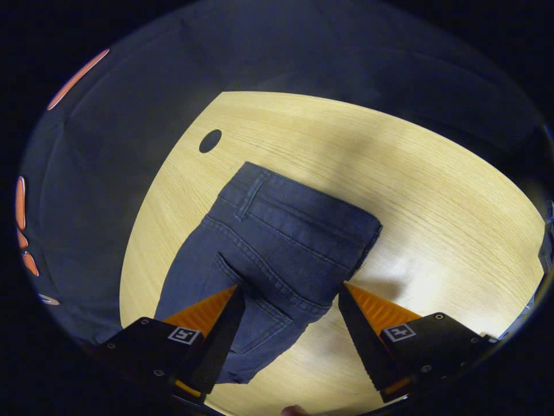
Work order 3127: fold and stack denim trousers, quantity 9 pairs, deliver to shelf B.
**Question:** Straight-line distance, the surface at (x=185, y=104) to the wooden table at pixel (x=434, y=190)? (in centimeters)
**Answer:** about 45.6 centimeters

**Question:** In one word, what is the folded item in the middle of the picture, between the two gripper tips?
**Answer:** Jeans

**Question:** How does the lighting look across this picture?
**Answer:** The tabletop is brightly lit with a glare on the right, while the surroundings are very dark.

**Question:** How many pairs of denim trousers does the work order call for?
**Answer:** 9 pairs

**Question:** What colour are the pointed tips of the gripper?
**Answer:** Orange and black

